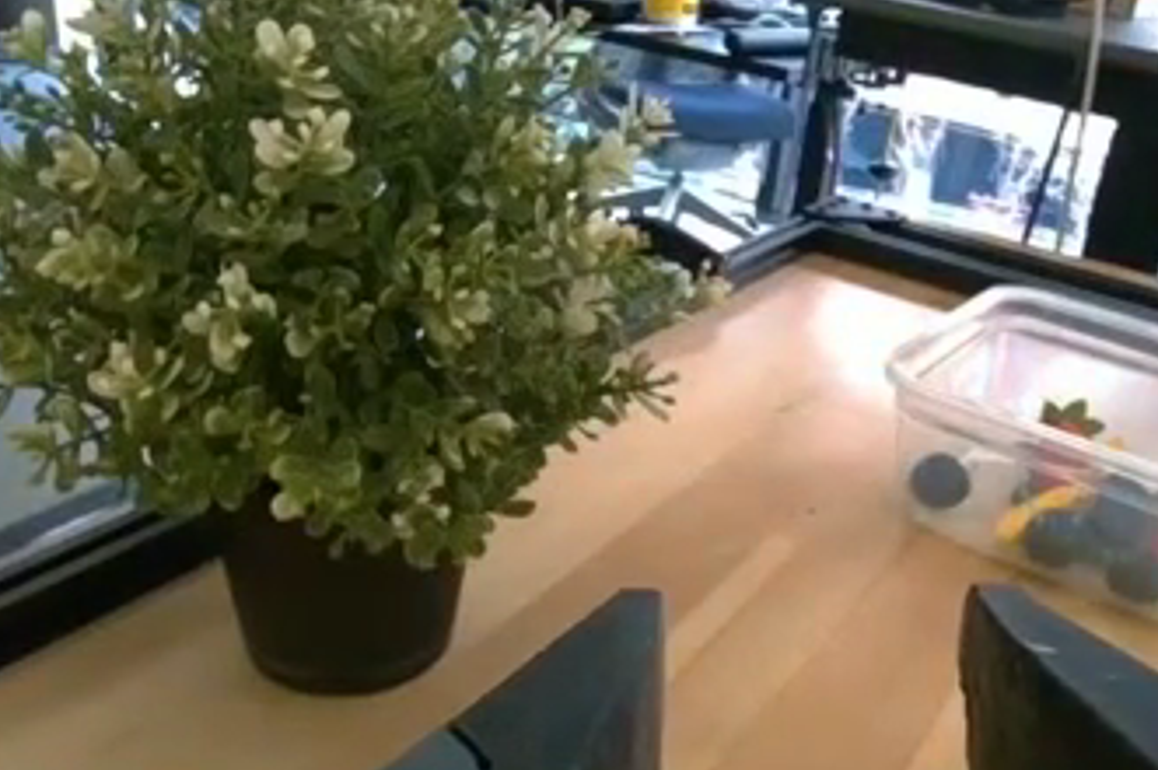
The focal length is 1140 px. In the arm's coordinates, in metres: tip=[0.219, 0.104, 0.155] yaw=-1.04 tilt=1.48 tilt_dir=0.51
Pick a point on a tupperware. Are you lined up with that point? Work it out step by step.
Tupperware: pixel (1117, 456)
Going straight down, the gripper lands: below the picture
Gap right in the picture ≈ 0.155 m
Gap up in the picture ≈ 0.286 m
Picture right, in the arm's axes = (cos(yaw), sin(yaw)) = (cos(-1.04), sin(-1.04)) = (0.506, -0.862)
Picture up, in the arm's axes = (-sin(yaw), cos(yaw)) = (0.862, 0.506)
Move = gap right × picture right + gap up × picture up = 0.155 × (0.506, -0.862) + 0.286 × (0.862, 0.506) = (0.325, 0.011) m
Target = tip + move = (0.219, 0.104) + (0.325, 0.011) = (0.544, 0.115) m
Distance to move = √(0.325² + 0.011²) = 0.325 m
Lined up (within 0.02 m)? 0.325 ≥ 0.02, so no
